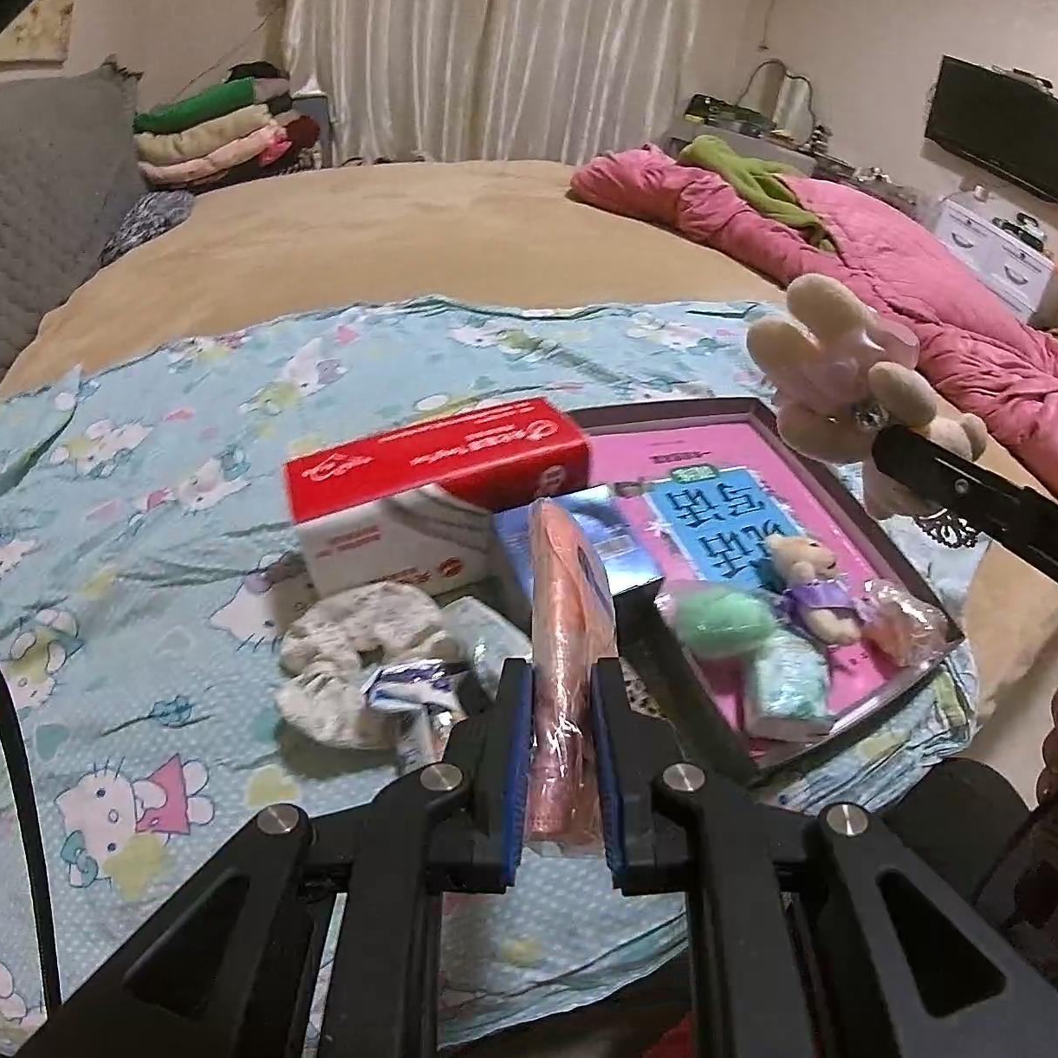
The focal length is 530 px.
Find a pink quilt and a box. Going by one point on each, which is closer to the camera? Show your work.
Pink quilt: at (967, 336), depth ≈ 67.3 cm
Box: at (399, 504), depth ≈ 27.1 cm
Compare the depths: 27.1 < 67.3
Answer: box
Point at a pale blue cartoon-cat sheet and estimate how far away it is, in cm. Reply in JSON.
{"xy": [139, 520], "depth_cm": 31.7}
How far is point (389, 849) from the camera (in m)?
0.062
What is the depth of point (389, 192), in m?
1.042
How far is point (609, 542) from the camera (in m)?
0.289
